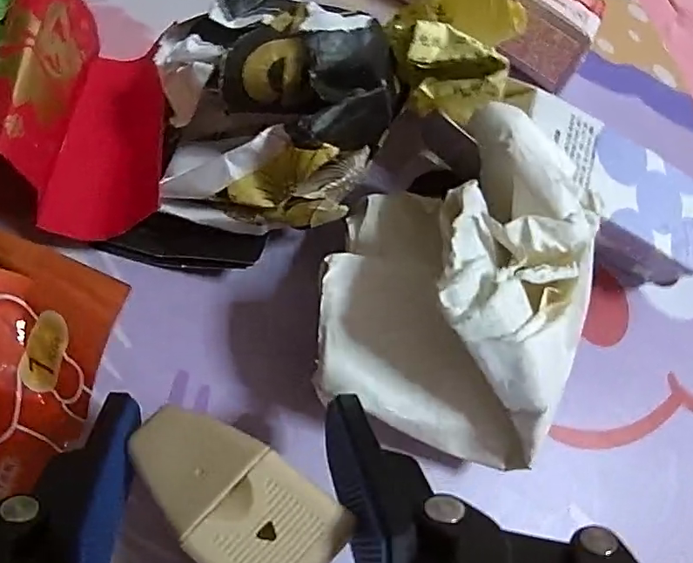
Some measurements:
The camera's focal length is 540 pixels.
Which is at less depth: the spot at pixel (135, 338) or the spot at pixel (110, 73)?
The spot at pixel (135, 338).

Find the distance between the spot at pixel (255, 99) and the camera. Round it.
0.14 m.

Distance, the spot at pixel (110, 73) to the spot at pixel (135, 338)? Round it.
0.10 m.

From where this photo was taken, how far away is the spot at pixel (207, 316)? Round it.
0.16 m.

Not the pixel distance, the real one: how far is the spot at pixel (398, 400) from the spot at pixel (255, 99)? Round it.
0.09 m.

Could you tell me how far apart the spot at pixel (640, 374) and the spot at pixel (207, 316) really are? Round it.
0.16 m.

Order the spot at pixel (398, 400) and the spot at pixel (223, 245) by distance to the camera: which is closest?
The spot at pixel (398, 400).

